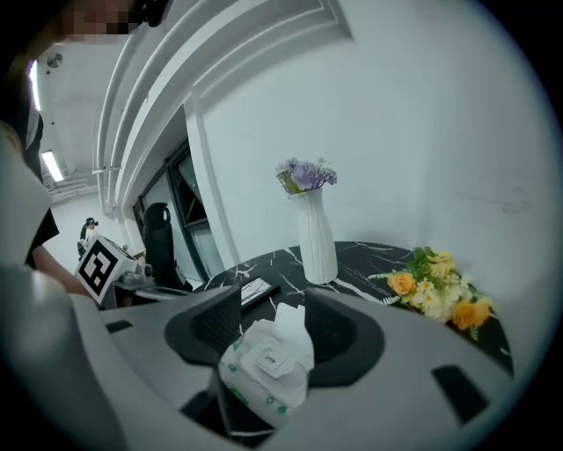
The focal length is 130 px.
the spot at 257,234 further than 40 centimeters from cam Yes
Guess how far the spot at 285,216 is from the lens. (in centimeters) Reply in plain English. In camera coordinates, the spot at 285,216 has a depth of 62.1 centimeters.
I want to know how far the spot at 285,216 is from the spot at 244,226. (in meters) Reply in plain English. The actual distance between the spot at 285,216 and the spot at 244,226 is close to 0.253 meters.
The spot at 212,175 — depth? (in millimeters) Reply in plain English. The spot at 212,175 sits 714 millimeters from the camera.
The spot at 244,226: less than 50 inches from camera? Yes
